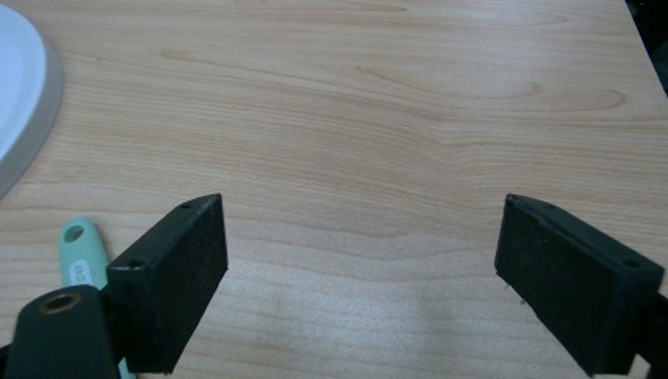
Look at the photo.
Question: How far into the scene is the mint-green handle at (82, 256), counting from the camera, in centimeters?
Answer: 13.3

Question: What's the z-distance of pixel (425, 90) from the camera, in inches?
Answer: 7.2

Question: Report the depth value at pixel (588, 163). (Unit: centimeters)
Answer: 15.8

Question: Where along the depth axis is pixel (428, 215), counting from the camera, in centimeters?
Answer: 14.6

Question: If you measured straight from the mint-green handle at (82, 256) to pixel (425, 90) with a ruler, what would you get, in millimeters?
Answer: 174

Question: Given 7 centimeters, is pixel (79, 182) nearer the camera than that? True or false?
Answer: false

